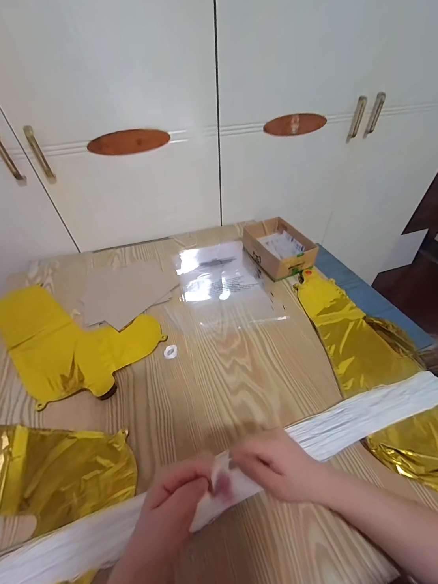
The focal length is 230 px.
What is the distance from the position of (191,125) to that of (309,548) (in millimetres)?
860

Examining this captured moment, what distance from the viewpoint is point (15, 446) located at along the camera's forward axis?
1.195ft

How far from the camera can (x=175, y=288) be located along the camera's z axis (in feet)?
2.021

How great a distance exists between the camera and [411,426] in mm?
369

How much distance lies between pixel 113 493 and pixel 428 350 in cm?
93.1

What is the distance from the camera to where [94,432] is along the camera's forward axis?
0.375m

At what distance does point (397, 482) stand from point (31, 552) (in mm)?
473

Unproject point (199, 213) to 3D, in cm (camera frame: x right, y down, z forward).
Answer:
(-6.5, -26.1, 78.2)

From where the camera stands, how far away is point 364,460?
348 mm

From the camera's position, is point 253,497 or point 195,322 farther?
point 195,322

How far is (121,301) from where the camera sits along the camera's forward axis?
1.905 ft

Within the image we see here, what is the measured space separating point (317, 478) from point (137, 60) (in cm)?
87.0

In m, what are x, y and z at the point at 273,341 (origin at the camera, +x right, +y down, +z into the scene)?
(0.114, 0.104, 0.491)

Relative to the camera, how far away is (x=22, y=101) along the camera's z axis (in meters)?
0.551

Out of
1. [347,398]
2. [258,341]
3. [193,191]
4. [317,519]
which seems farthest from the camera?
[193,191]

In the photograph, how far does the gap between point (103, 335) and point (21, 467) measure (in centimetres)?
23.5

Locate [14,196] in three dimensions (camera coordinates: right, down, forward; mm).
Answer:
(-607, -283, 697)

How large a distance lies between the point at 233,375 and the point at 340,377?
0.650ft

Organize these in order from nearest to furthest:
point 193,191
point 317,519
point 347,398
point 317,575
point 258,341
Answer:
1. point 317,575
2. point 317,519
3. point 347,398
4. point 258,341
5. point 193,191

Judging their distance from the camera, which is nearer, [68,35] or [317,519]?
[317,519]

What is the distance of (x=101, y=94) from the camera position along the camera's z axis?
0.588m

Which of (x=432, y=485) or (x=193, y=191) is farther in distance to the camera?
(x=193, y=191)

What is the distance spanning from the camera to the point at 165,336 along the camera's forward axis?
1.607ft
